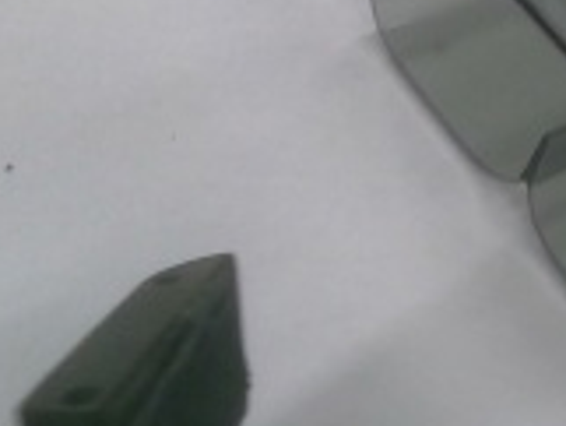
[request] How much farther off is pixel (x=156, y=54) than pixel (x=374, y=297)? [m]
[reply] 0.032
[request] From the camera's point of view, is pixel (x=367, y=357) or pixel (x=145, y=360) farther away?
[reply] pixel (x=367, y=357)
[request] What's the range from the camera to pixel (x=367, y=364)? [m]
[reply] 0.141
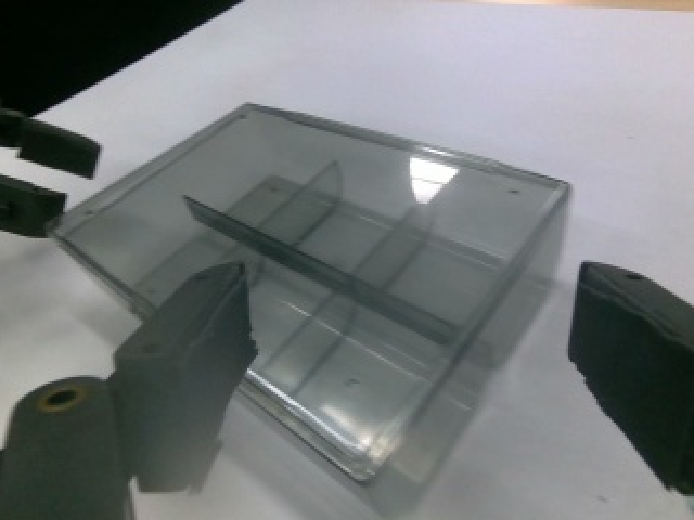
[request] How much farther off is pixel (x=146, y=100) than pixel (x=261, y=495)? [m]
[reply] 0.269
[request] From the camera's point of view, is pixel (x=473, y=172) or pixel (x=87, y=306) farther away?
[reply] pixel (x=87, y=306)
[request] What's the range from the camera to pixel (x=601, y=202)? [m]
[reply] 0.220
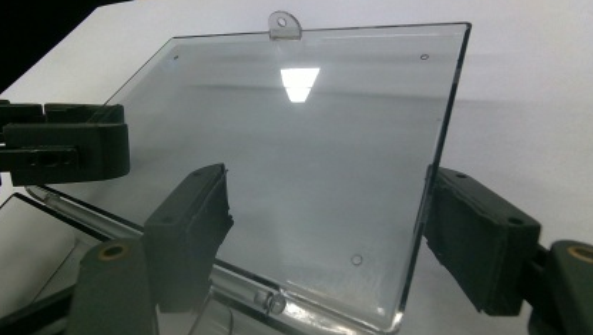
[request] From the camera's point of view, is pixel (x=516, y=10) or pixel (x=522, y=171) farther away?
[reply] pixel (x=516, y=10)
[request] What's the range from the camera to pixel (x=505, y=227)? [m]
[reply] 0.063
